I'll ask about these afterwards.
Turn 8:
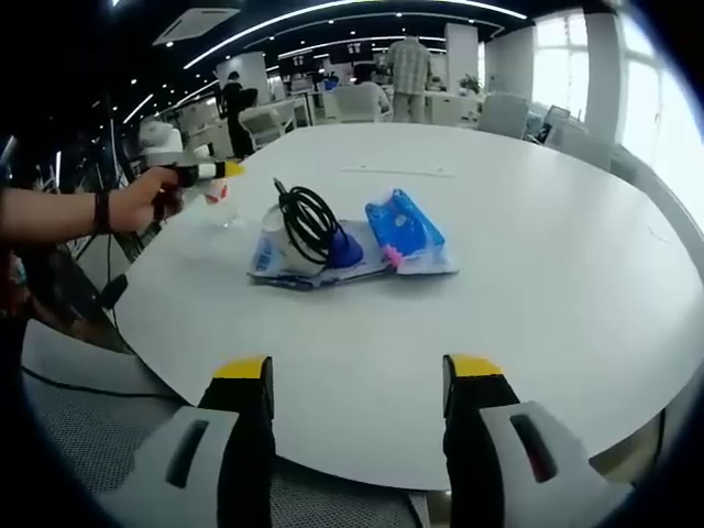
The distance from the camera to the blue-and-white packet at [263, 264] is 31.7 centimetres.
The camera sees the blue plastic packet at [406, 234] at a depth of 29.1 centimetres.
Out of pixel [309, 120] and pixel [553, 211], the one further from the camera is pixel [309, 120].
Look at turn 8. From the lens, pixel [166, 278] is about 33.9 centimetres away.
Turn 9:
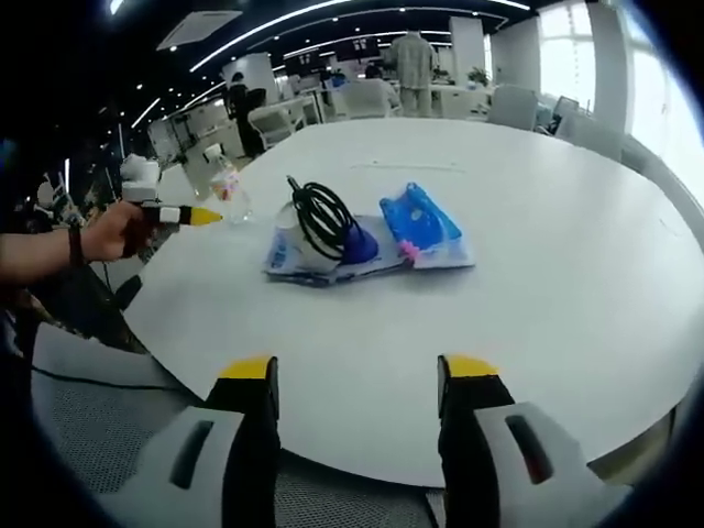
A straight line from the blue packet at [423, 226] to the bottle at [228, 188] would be 36.1 centimetres long.
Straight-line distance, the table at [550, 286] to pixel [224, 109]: 601.6 centimetres.
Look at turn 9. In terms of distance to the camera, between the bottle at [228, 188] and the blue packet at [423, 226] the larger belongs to the bottle.
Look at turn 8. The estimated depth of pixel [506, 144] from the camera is 71.5 centimetres.
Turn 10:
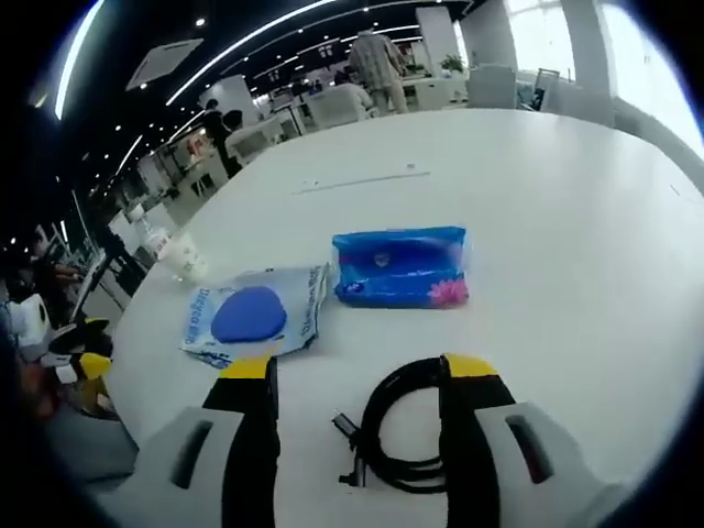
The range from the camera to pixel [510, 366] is 13.8 centimetres.
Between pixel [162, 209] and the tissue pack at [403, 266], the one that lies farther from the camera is pixel [162, 209].
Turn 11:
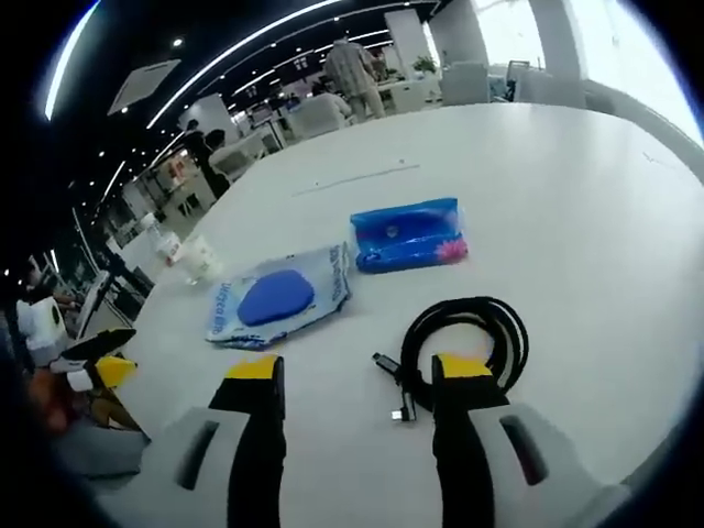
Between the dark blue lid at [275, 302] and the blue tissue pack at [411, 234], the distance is 18.0 centimetres.
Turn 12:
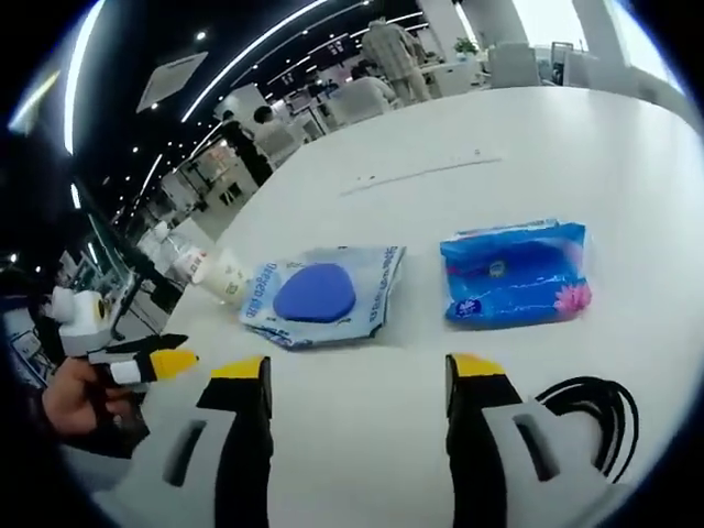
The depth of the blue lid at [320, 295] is 24.5 centimetres.
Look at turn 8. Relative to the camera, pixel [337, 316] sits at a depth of 26.2 centimetres.
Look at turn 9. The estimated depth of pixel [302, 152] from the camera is 72.2 centimetres.
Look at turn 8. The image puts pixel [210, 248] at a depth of 38.7 centimetres.
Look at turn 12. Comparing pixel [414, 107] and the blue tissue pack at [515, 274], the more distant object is pixel [414, 107].
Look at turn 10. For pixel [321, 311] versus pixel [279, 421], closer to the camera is pixel [279, 421].
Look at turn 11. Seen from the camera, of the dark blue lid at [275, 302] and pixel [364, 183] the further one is pixel [364, 183].
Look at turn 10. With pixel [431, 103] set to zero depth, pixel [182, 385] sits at -197.6 centimetres.
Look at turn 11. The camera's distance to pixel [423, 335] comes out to 19.0 centimetres.
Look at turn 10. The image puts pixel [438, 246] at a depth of 20.2 centimetres.
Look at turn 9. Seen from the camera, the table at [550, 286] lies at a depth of 22.8 centimetres.
